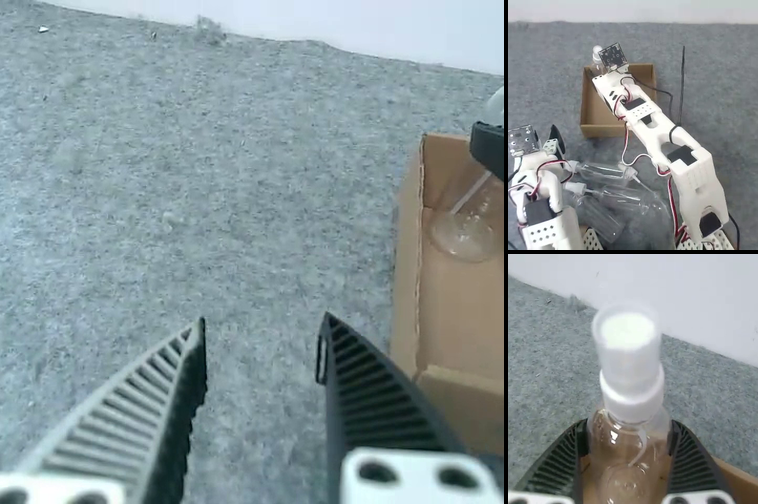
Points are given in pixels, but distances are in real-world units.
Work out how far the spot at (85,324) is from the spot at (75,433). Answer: My estimate is 0.162 m.
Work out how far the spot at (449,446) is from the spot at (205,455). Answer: My estimate is 0.132 m.
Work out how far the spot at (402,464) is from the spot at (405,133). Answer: My estimate is 0.328 m.
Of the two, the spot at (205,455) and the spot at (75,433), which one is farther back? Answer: The spot at (205,455) lies farther out.
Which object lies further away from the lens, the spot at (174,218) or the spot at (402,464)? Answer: I'd go with the spot at (174,218).
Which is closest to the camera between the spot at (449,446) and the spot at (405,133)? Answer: The closer one is the spot at (449,446).
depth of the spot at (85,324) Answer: 0.239 m.
